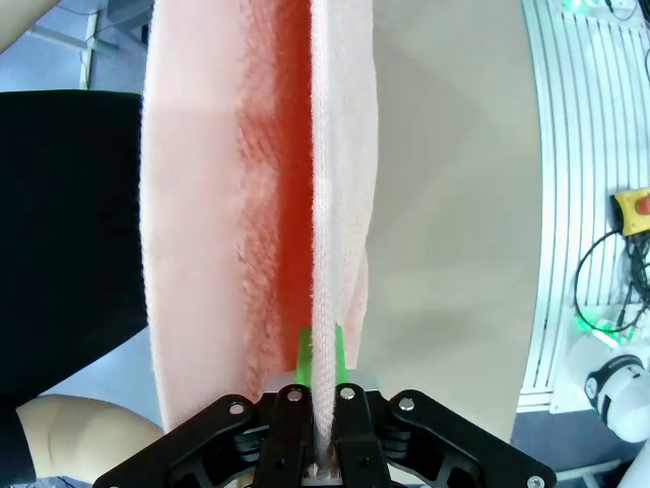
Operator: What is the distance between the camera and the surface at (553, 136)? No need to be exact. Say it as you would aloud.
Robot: Fifty-seven centimetres
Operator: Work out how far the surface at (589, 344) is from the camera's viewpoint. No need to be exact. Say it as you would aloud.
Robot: Fifty-seven centimetres
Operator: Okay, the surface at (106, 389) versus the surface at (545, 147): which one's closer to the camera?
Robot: The surface at (545, 147)
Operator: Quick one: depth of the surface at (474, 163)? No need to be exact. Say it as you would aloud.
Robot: Forty-eight centimetres
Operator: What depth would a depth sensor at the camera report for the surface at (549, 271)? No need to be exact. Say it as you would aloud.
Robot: Sixty-one centimetres
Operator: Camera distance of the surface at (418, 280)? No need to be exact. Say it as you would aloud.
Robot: Fifty-two centimetres
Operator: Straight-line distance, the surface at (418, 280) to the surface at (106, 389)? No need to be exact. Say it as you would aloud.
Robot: Two hundred fourteen centimetres
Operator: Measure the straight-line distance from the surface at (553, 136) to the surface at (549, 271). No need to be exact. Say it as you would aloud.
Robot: Twenty-five centimetres
